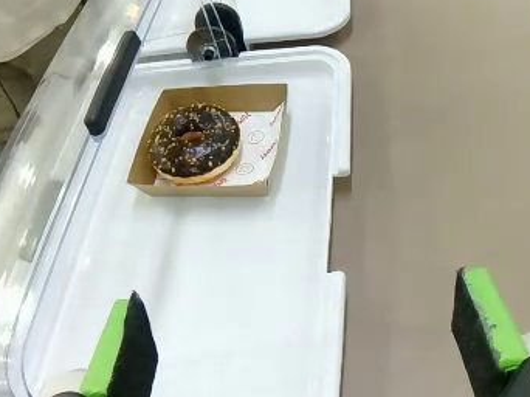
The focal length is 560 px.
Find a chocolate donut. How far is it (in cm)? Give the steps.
Location: (194, 140)
Endpoints: (149, 144), (237, 144)
Size in pixels = 237 - 149 = 88 px
True size ≈ 8.9 cm
Depth = focal length × true size / size in pixels = 560 × 8.9 / 88 = 56.6 cm
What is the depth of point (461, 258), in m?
0.433
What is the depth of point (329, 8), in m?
0.679
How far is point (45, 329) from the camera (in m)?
0.465
